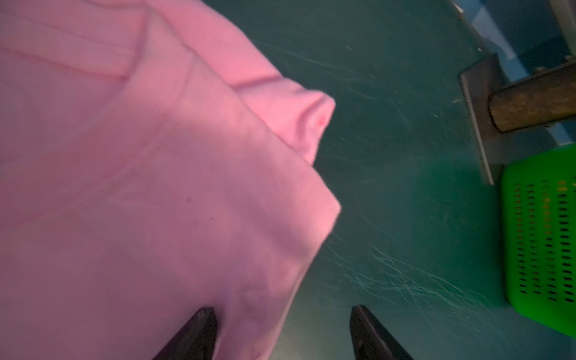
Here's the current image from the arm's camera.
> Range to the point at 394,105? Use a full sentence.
In this image, the depth of the point at 394,105 is roughly 185 millimeters.
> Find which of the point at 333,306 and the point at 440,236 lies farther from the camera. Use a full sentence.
Of the point at 333,306 and the point at 440,236, the camera is farther from the point at 440,236.
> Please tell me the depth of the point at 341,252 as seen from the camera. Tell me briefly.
The point at 341,252 is at a depth of 142 millimeters.
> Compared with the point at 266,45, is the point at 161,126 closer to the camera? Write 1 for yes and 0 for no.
1
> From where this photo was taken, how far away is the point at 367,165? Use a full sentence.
The camera sees the point at 367,165 at a depth of 162 millimeters.
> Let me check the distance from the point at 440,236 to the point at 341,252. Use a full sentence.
A string stretched from the point at 440,236 to the point at 341,252 would measure 131 millimeters.
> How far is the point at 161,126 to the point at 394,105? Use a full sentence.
The point at 161,126 and the point at 394,105 are 188 millimeters apart.
